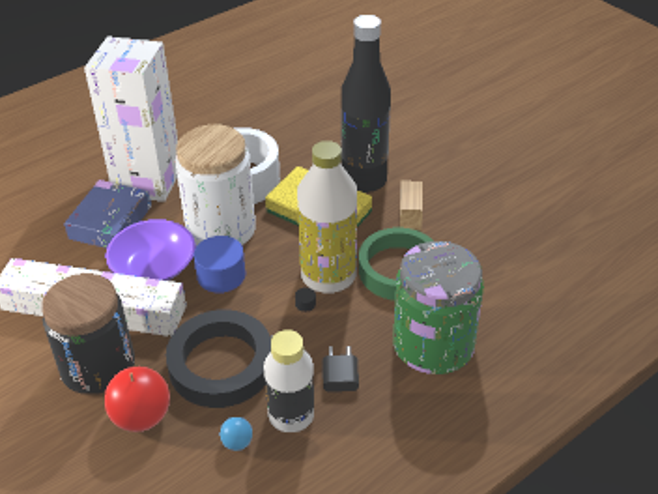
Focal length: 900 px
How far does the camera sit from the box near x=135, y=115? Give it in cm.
~104.9 centimeters
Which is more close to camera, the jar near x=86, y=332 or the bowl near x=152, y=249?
the jar
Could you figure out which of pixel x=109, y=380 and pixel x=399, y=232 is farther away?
pixel x=399, y=232
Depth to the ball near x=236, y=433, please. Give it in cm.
~86.1 centimeters
